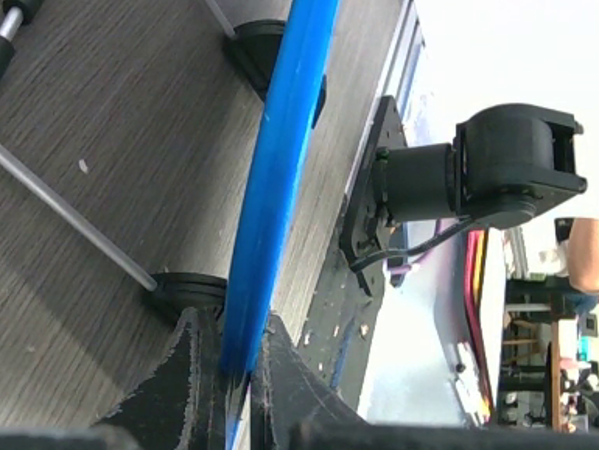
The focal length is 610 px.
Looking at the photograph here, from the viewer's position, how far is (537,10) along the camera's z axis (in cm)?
72.3

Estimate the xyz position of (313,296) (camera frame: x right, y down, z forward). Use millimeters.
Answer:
(8, 47, 404)

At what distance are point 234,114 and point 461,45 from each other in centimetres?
52.6

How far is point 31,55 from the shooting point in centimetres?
21.1

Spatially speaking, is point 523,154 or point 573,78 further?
point 573,78

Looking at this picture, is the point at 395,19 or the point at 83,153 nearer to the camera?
the point at 83,153

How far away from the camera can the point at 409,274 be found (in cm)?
62.2

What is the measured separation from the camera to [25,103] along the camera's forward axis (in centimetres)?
20.7

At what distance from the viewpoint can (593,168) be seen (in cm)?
45.9

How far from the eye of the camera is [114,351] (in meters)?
0.234

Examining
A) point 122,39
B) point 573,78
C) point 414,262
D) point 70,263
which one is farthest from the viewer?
point 573,78

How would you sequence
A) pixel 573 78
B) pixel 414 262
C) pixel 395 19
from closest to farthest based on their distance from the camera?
pixel 414 262 < pixel 395 19 < pixel 573 78

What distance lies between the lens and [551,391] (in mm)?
2793

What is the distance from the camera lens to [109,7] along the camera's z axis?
0.252 meters

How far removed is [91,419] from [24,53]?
0.442ft

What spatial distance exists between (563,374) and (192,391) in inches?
127.06

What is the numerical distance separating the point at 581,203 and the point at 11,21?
40.3 centimetres

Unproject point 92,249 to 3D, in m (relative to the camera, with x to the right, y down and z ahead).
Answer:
(-0.080, 0.010, 0.229)

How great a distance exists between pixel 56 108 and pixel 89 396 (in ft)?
0.352

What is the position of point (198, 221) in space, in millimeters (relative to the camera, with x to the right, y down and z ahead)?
(-50, -1, 295)

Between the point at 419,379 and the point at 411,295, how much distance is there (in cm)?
8.5

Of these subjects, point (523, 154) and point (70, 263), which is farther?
point (523, 154)

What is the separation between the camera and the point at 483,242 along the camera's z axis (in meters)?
0.878
